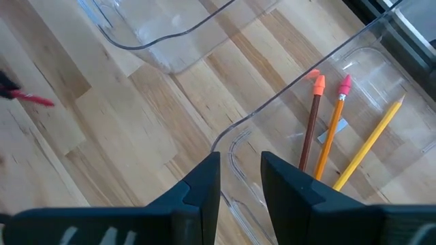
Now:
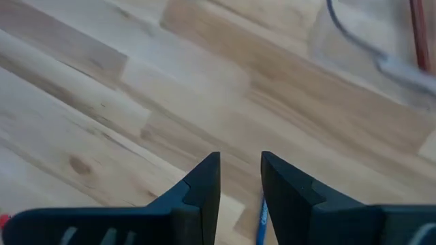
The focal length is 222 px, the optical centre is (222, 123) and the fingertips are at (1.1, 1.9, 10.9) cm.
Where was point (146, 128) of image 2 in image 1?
[74, 151]
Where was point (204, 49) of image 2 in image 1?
[153, 113]
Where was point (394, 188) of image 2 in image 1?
out of view
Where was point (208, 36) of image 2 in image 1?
[160, 105]
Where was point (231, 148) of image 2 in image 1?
[134, 196]
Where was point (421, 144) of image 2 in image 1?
out of view
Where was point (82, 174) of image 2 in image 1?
out of view
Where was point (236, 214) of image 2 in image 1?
out of view
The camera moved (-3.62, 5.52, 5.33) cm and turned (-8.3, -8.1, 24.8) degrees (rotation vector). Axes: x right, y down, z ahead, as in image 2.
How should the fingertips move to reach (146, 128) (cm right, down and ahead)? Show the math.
Same point in image 1: (74, 151)
Lens distortion: small
With the camera's turn undone = (74, 151) rotated by (8.3, 8.1, -24.8) degrees = (134, 166)
Shift in y = 166 − 128 = 38 px
Pixels from centre = 166 − 123 = 43 px
Depth = (focal length × move down − pixels from centre × move ahead) ÷ shift = (222 × 5.52 − 43 × 5.33) ÷ 38 = (1225.44 − 229.19) ÷ 38 = 996.25 ÷ 38 = 26.2 cm
Right of the camera = (x − centre x) × depth ÷ focal length = (146 − 222) × 26.2 ÷ 222 = -9.0 cm
Down from the camera = (y − centre y) × depth ÷ focal length = (128 − 123) × 26.2 ÷ 222 = 0.6 cm
From the fingertips = (right, down, depth) − fingertips = (-9.0, 0.6, 26.2) − (1.1, 1.9, 10.9) = (-10.1, -1.3, 15.3) cm
Is that point where the fingertips would close? no
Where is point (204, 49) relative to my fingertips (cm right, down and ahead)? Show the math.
Same point in image 1: (153, 113)
Lens distortion: small
With the camera's turn undone = (153, 113) rotated by (8.3, 8.1, -24.8) degrees = (180, 105)
Shift in y = 105 − 49 = 56 px
Pixels from centre = 105 − 123 = -18 px
Depth = (focal length × move down − pixels from centre × move ahead) ÷ shift = (222 × 5.52 − (-18) × 5.33) ÷ 56 = (1225.44 − (-95.94)) ÷ 56 = 1321.38 ÷ 56 = 23.6 cm
Right of the camera = (x − centre x) × depth ÷ focal length = (204 − 222) × 23.6 ÷ 222 = -1.9 cm
Down from the camera = (y − centre y) × depth ÷ focal length = (49 − 123) × 23.6 ÷ 222 = -7.9 cm
From the fingertips = (right, down, depth) − fingertips = (-1.9, -7.9, 23.6) − (1.1, 1.9, 10.9) = (-3.0, -9.8, 12.7) cm
Is that point where the fingertips would close? no
